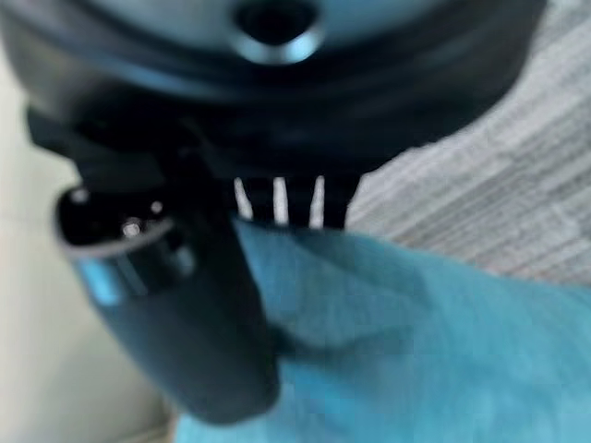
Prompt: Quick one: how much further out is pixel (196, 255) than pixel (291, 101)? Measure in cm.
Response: Roughly 3.1 centimeters.

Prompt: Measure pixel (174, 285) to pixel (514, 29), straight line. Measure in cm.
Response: Roughly 8.5 centimeters.

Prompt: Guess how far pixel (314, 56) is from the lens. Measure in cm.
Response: Roughly 4.1 centimeters.

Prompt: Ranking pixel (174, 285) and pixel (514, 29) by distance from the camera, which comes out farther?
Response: Pixel (174, 285).

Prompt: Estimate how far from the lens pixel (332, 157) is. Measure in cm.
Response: Roughly 6.1 centimeters.

